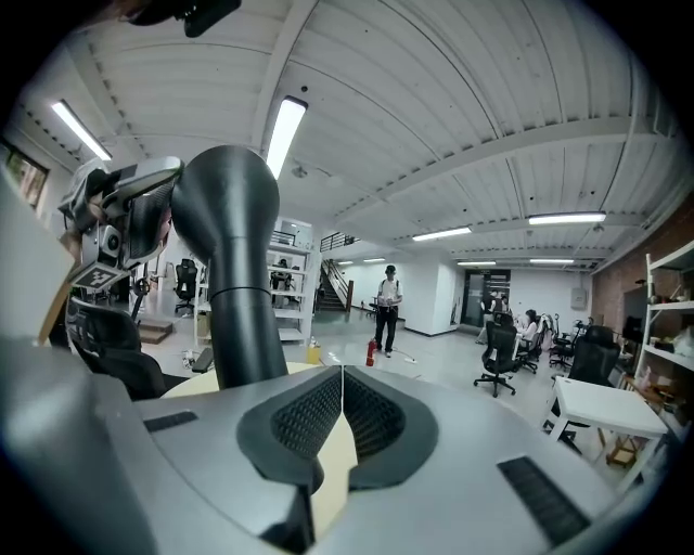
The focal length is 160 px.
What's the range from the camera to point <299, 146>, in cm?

about 170.0 cm

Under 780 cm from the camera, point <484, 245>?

yes

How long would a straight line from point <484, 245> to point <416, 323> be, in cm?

about 317.1 cm

